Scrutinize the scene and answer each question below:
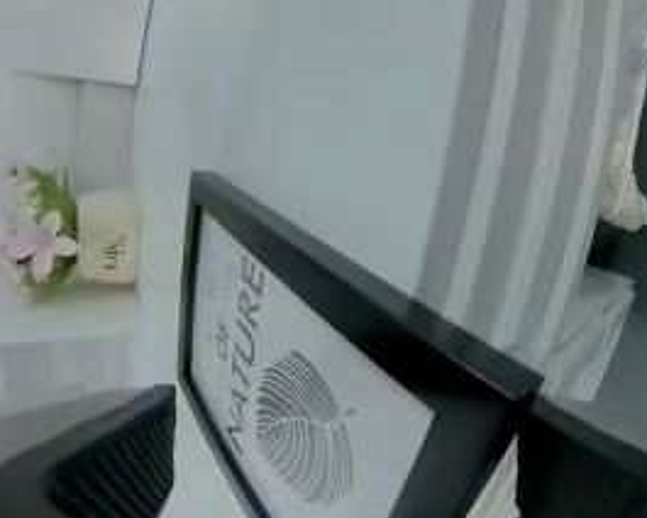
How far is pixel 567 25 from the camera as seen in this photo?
98 millimetres

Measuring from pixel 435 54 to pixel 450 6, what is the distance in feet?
0.044

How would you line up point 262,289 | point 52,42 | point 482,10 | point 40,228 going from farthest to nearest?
point 52,42 > point 40,228 > point 262,289 > point 482,10

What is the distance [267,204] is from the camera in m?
0.157

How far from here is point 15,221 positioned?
327 millimetres

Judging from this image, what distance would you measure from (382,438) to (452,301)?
0.044 m

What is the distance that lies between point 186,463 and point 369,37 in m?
0.360

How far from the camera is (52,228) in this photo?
0.329m

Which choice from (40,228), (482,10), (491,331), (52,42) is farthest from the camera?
(52,42)

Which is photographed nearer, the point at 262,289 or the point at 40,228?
the point at 262,289

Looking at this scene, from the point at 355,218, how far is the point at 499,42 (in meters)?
0.065

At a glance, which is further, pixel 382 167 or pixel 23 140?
pixel 23 140

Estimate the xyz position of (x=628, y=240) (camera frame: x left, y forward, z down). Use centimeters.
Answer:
(-52.0, 51.5, -2.0)

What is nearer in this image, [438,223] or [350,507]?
[438,223]

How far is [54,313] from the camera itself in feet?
1.246

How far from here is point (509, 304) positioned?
12.9 centimetres

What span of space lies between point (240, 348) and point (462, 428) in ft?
0.389

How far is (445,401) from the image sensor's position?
7.8 cm

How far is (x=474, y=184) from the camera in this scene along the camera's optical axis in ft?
0.308

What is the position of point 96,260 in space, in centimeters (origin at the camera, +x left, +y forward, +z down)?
(27.7, 41.5, 0.6)

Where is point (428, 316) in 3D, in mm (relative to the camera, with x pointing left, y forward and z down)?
(-29, 100, 16)

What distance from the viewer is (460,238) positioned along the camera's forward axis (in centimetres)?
9.8

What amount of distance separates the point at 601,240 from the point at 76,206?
0.805 m
